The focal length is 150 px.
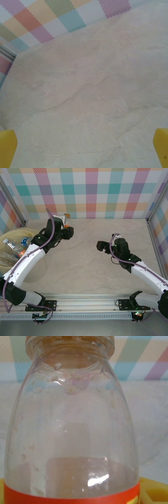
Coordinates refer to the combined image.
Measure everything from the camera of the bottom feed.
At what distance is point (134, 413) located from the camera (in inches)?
21.98

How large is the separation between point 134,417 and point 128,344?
0.245 meters

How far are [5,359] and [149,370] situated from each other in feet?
1.797

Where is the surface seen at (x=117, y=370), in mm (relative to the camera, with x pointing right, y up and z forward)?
(128, 190, 604)

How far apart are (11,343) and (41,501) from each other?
46.2 cm

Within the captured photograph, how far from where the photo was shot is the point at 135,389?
0.629 metres

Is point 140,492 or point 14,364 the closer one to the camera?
point 140,492

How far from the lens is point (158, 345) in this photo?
557 mm

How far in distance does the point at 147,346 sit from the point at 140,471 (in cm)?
41.4

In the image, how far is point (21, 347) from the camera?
42.0cm

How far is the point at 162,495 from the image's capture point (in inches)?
2.61

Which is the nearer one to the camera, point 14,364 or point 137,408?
point 14,364

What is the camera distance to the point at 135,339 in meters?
0.508

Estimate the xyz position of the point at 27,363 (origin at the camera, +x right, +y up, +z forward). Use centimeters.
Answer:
(-17.6, 17.8, 46.6)

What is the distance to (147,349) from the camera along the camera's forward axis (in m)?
0.557

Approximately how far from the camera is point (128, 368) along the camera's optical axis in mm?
609

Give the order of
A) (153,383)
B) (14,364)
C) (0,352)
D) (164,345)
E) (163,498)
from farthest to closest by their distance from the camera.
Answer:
(153,383)
(164,345)
(14,364)
(0,352)
(163,498)
